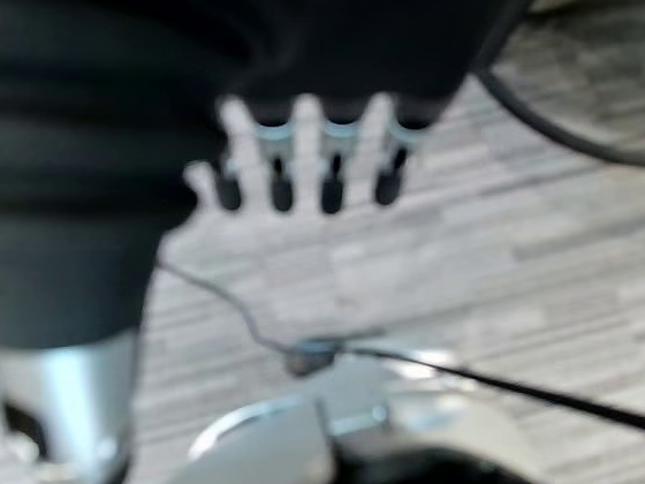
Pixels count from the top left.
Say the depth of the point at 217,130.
Around 0.113 meters
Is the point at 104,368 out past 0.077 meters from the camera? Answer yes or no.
Yes
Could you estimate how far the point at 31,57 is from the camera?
Around 0.079 meters
